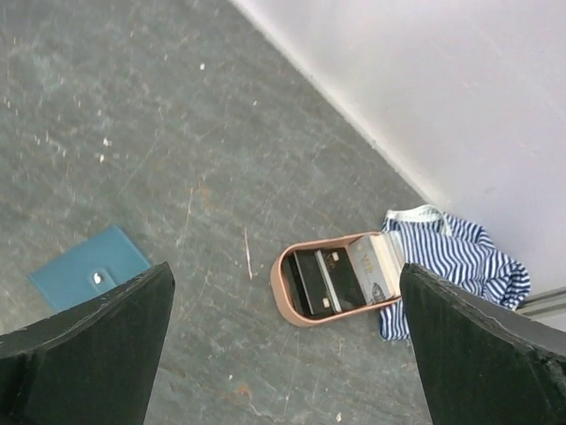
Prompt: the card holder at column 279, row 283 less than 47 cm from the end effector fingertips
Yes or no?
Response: Yes

